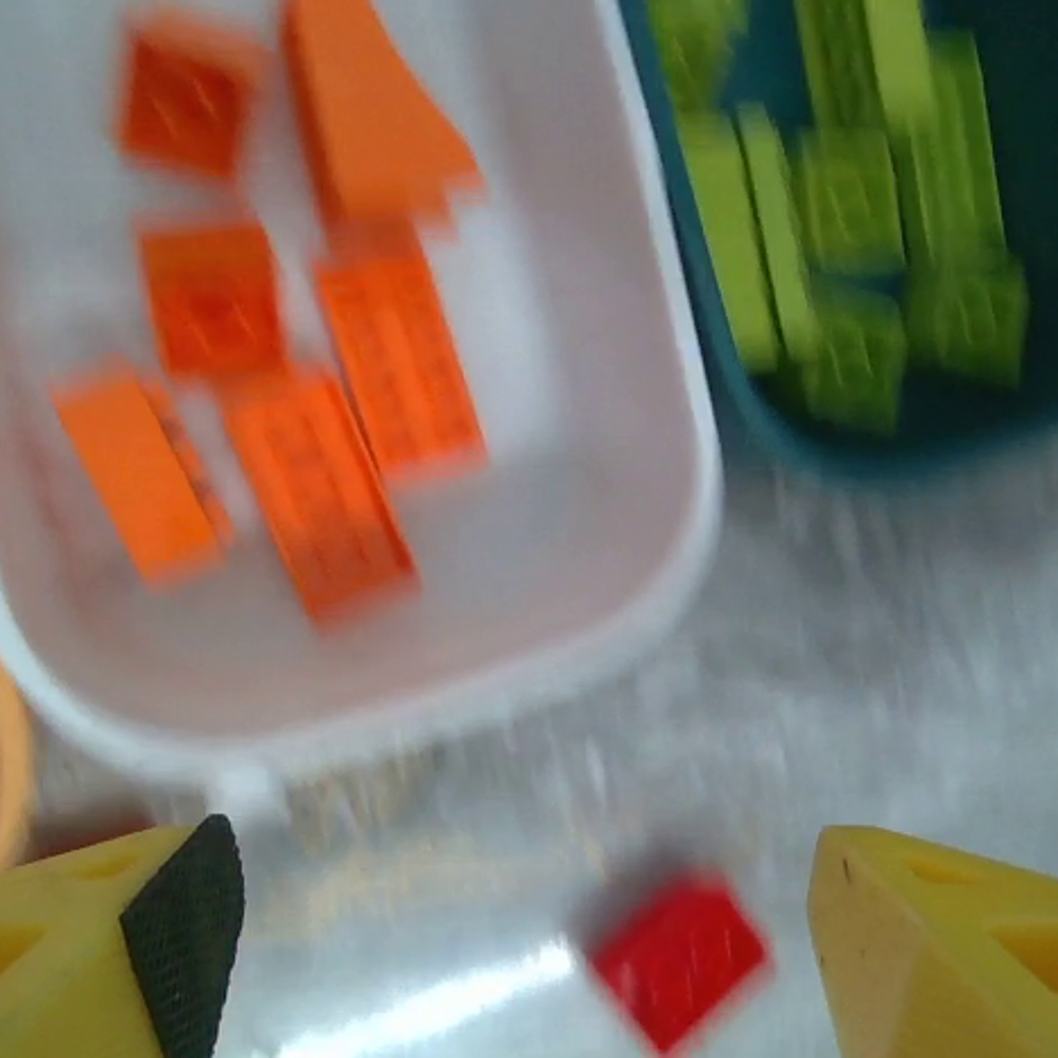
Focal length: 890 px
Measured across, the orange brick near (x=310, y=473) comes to 3 cm.
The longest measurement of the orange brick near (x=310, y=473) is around 6 cm.
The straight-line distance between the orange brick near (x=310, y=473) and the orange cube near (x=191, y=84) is 10 cm.
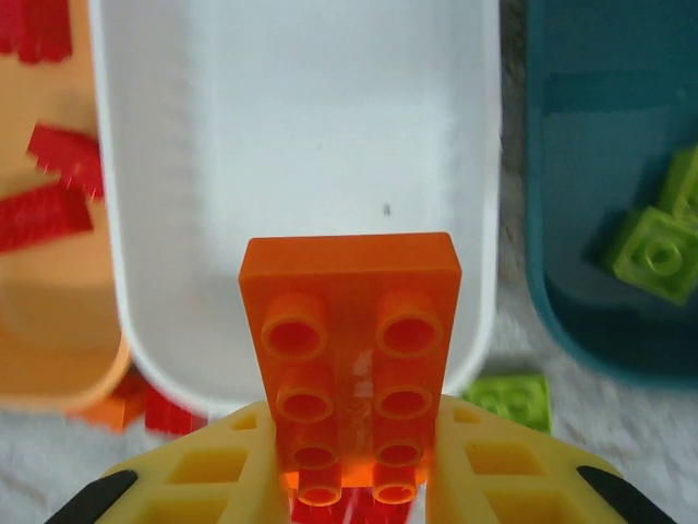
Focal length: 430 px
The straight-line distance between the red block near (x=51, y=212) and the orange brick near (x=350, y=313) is 25 cm.
